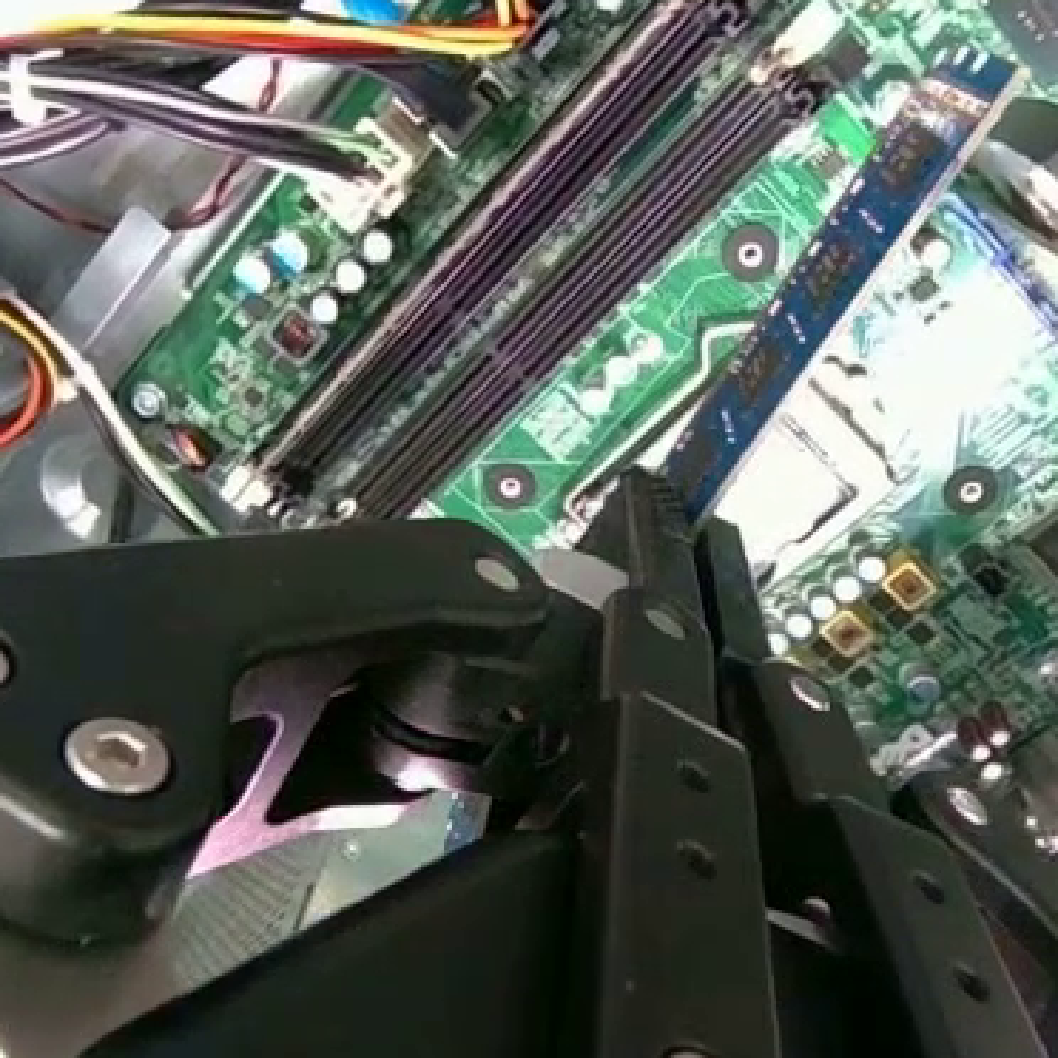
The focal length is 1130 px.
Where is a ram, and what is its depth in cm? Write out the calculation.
Location: (851, 268)
Edge pixels: (677, 485), (988, 57)
Apparent size = √((988 − 677)² + (485 − 57)²) = 529 px
Actual size ≈ 7.2 cm
Distance = focal length × actual size / apparent size = 1130 × 7.2 / 529 = 15.4 cm
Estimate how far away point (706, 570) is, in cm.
15.2
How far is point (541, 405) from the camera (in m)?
0.26
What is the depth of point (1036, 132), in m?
0.17
